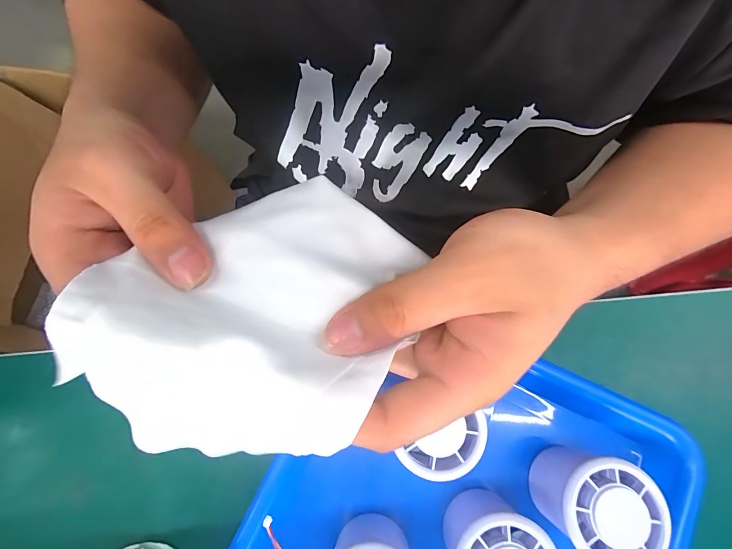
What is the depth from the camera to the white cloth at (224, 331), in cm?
15.4
